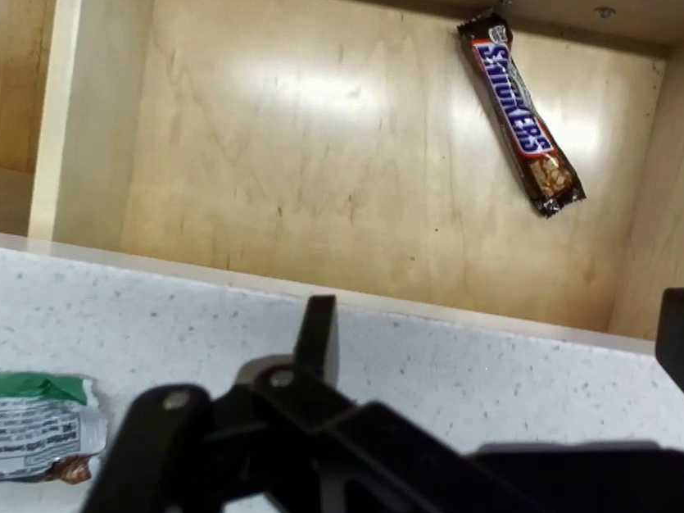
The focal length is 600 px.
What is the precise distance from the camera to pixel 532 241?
406 millimetres

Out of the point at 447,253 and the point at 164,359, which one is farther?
the point at 447,253

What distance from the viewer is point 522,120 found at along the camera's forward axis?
378mm

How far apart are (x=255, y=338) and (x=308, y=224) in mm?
161

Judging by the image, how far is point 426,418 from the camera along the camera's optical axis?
0.866 feet

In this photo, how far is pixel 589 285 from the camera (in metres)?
0.41

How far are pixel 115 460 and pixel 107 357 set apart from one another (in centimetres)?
18.1

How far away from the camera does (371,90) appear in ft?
1.32

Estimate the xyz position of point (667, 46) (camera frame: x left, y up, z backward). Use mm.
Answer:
(-215, 139, -383)

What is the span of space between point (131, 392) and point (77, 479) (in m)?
0.04

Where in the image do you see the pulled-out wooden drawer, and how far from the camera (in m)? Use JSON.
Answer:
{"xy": [315, 180], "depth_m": 0.410}

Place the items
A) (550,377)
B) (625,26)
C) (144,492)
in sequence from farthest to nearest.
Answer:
(625,26) → (550,377) → (144,492)

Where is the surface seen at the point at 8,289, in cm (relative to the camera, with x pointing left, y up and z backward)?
(13.9, -1.4, -26.2)

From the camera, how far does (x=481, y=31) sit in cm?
37.8

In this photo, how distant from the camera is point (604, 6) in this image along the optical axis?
0.33 m

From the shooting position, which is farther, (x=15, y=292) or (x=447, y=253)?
(x=447, y=253)

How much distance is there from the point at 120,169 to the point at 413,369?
0.25 m

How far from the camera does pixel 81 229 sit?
359mm
